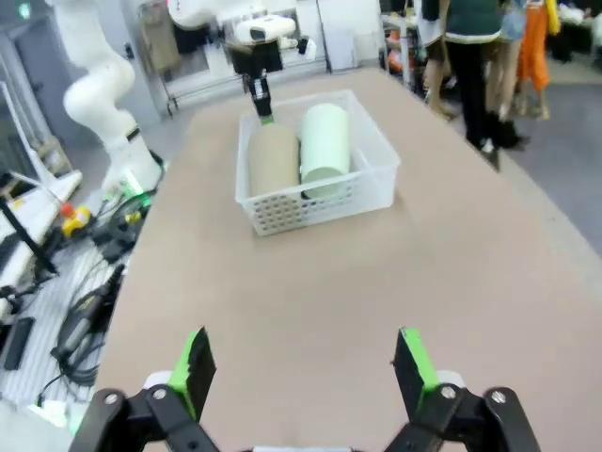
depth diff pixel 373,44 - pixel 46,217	2689 millimetres
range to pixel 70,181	1054 millimetres
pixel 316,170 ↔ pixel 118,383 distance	354 millimetres
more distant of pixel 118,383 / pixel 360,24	Pixel 360,24
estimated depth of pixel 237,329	364 millimetres
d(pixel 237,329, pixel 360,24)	4044 millimetres
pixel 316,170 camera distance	423 millimetres
